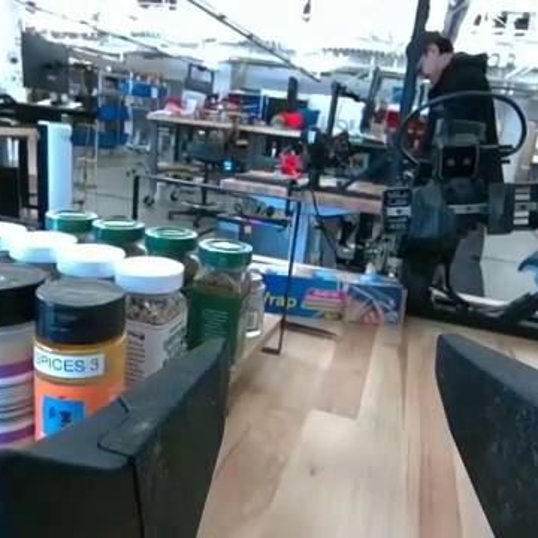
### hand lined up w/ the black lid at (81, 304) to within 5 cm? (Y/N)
N

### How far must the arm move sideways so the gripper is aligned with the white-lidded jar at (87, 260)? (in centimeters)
left 14.5

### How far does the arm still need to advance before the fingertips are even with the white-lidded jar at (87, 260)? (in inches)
8.0

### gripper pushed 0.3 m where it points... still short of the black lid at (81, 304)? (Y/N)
N

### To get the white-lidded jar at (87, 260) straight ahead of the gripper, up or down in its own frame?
down

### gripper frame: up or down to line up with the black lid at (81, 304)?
down

